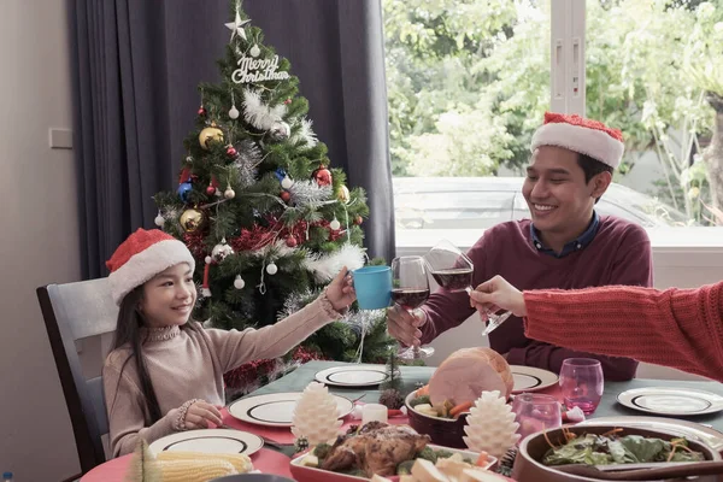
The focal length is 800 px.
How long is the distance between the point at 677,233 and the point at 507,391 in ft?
6.95

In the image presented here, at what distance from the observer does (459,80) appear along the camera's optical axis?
3.52 meters

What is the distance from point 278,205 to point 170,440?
1.49 metres

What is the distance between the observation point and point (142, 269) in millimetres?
1952

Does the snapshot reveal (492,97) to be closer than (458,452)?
No

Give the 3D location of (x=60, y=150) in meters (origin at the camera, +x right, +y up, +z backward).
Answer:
(-1.31, 0.40, -3.48)

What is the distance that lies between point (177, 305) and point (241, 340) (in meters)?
0.22

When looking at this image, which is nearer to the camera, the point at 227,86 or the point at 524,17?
the point at 227,86

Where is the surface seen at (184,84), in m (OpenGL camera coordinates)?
(-0.76, 0.67, -3.44)

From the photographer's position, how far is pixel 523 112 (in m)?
3.43

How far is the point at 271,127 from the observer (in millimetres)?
2803

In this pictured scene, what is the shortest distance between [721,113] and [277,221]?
6.00 feet

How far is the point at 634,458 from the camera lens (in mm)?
917

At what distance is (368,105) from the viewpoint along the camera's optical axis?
3.22 meters

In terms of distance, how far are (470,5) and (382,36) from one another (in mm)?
473

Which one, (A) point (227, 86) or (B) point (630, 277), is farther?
(A) point (227, 86)

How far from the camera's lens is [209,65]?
11.3 ft

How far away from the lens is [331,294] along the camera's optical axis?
2004mm

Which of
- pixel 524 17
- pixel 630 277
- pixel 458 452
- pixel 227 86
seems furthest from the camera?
pixel 524 17

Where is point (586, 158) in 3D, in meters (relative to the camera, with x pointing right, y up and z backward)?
(0.66, 0.24, -2.35)

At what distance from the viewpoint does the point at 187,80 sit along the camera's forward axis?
11.3 ft

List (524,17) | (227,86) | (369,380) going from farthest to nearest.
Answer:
(524,17) > (227,86) > (369,380)

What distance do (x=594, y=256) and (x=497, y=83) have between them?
4.60ft
